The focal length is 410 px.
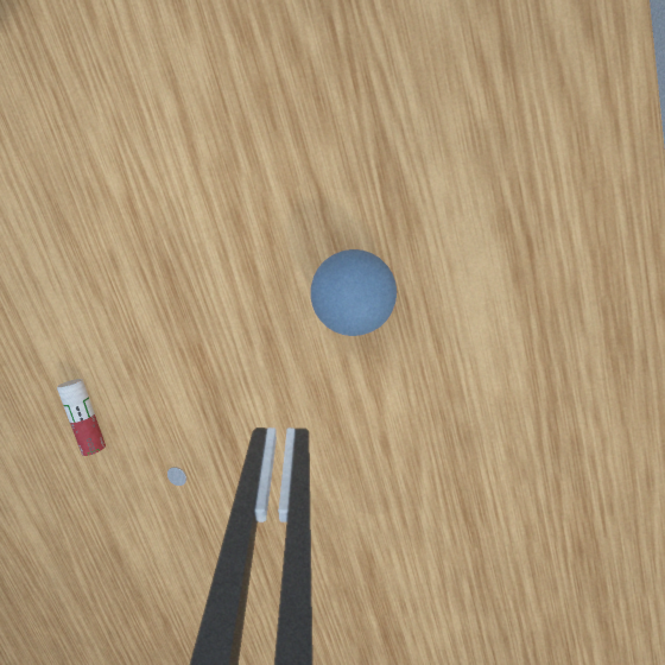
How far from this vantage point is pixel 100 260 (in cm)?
34.2

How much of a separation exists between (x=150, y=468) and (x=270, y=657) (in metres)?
0.24

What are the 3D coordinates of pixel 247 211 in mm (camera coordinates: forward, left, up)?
(300, 63, 89)

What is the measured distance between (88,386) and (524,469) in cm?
38.6

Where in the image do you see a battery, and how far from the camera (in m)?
(81, 417), 0.374 m

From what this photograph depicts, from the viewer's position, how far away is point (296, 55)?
0.26 meters

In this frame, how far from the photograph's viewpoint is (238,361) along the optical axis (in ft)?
1.11

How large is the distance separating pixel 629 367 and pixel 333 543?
0.906 ft

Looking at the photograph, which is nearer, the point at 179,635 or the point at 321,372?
the point at 321,372

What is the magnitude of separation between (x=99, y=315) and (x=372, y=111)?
28.1 cm

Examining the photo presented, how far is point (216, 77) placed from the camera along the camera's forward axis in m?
0.28

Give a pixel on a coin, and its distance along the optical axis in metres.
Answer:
[177, 476], 0.387 metres

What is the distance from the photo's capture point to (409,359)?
11.91 inches

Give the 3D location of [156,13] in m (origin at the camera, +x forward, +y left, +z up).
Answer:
(0.276, 0.120, 0.216)

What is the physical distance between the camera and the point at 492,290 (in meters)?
0.28

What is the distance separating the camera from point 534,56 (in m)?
0.23

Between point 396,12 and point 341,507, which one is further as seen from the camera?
point 341,507

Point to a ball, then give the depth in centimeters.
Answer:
(353, 292), 24.1 centimeters

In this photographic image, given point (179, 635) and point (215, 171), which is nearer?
point (215, 171)

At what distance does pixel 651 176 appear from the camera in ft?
0.78
